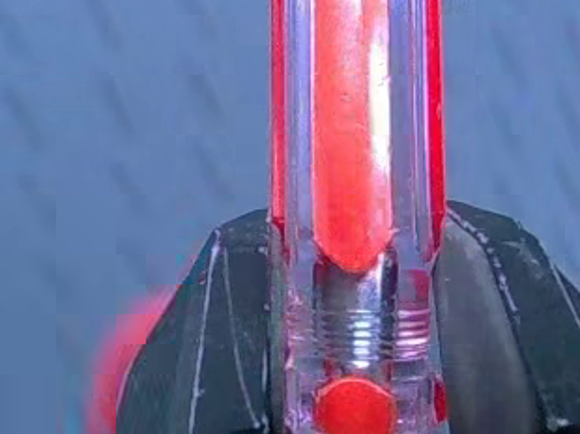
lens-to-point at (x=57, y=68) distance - 214 millimeters.
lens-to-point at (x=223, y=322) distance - 74 millimeters.
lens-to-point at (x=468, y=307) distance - 88 millimeters.
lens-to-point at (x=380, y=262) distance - 94 millimeters.
